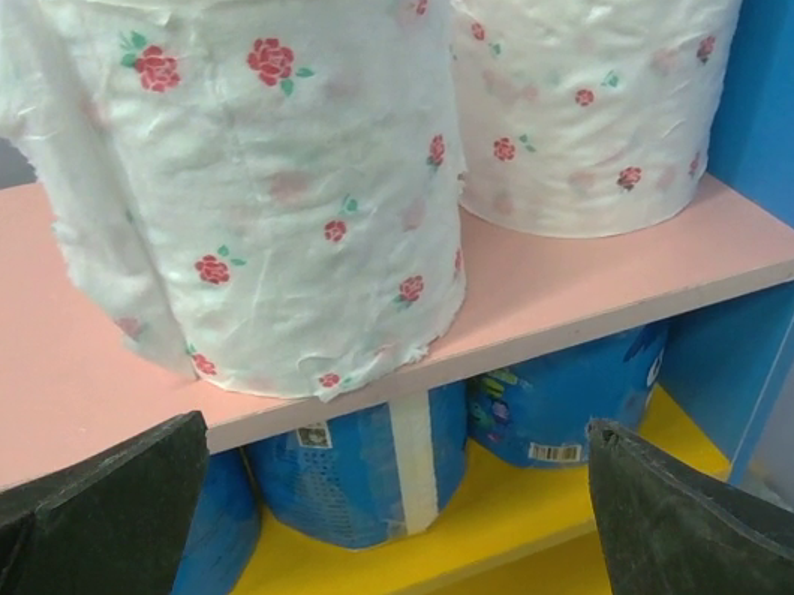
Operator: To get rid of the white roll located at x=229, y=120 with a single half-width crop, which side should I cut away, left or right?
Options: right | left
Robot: left
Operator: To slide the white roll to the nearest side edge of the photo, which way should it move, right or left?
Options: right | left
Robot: left
